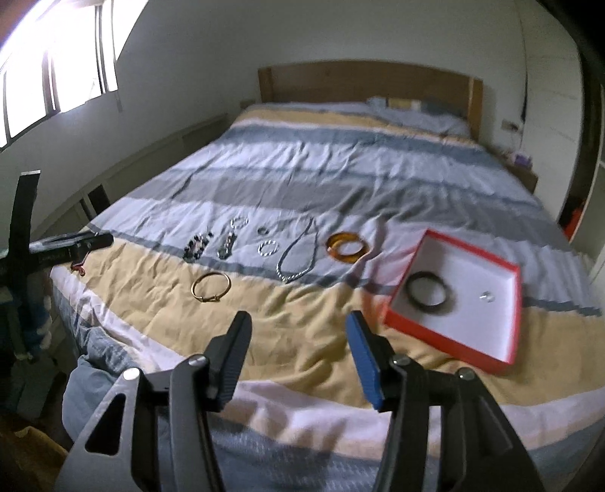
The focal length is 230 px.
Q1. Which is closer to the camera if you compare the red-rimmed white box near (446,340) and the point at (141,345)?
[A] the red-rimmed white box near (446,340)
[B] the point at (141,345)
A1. [A]

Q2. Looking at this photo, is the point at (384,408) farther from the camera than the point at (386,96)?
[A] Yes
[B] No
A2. [B]

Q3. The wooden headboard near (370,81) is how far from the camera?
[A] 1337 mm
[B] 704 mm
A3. [A]

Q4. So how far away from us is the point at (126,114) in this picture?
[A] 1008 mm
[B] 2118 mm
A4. [A]

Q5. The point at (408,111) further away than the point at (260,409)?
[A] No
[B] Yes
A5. [B]

